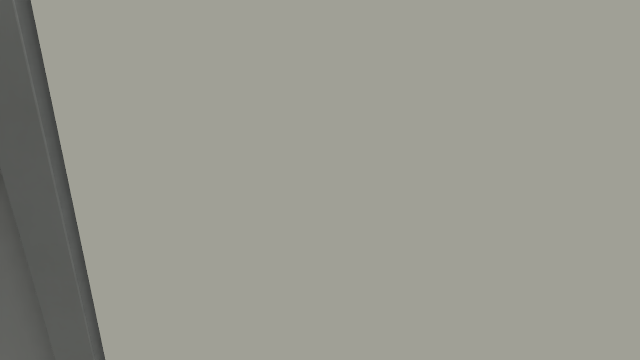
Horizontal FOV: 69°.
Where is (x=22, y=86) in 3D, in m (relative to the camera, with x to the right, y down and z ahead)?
(-0.231, -0.073, 0.361)

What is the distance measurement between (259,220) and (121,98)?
16.7 centimetres

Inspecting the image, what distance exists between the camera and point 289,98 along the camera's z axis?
0.40 meters

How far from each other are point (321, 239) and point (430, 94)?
0.18m

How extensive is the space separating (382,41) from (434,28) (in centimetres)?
4.2

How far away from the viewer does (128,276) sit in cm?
48.8

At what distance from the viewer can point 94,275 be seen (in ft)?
1.59

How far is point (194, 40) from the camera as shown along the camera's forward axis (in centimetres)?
36.9

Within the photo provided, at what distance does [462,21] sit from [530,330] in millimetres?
378

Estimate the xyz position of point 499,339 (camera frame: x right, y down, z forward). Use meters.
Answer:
(0.214, 0.190, 0.555)

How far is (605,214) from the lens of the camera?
0.47 meters

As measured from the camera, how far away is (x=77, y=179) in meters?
0.43

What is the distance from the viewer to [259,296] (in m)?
0.51

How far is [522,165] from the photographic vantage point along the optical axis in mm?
436

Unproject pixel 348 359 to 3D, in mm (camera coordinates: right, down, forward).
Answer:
(35, 218, 564)

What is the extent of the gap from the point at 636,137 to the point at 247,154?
356 mm

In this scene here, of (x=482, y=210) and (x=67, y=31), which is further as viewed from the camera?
(x=482, y=210)

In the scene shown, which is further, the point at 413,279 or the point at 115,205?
the point at 413,279

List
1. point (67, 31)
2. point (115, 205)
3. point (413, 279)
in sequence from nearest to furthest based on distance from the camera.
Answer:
point (67, 31)
point (115, 205)
point (413, 279)

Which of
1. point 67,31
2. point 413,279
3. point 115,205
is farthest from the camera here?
point 413,279

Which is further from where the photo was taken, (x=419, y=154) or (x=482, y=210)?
(x=482, y=210)

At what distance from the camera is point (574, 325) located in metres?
0.55

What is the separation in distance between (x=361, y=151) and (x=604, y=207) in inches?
10.03
